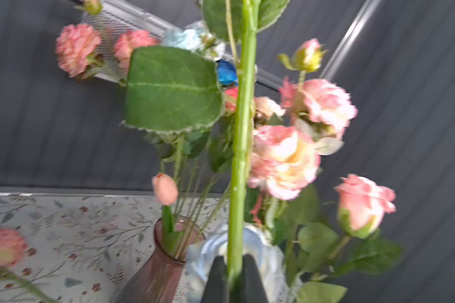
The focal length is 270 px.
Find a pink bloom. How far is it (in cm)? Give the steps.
Position in the image: (78, 39)
Edge pixels: (62, 69), (87, 25)
Size in the image = √((87 - 62)² + (69 - 25)²) = 51 px
Physical size ≈ 7.3 cm
Depth = focal length · physical size / size in the image = 270 · 7.3 / 51 = 38.6 cm
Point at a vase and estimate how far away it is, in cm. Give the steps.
Position in the image: (143, 301)
Edge pixels: (132, 277), (173, 298)
Size in the image = √((173 - 132)² + (298 - 277)²) = 46 px
Physical size ≈ 8.1 cm
Depth = focal length · physical size / size in the image = 270 · 8.1 / 46 = 47.5 cm
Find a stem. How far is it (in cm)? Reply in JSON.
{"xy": [3, 274], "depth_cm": 47.9}
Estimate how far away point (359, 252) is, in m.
0.308
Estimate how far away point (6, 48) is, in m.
0.513
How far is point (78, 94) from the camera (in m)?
0.622
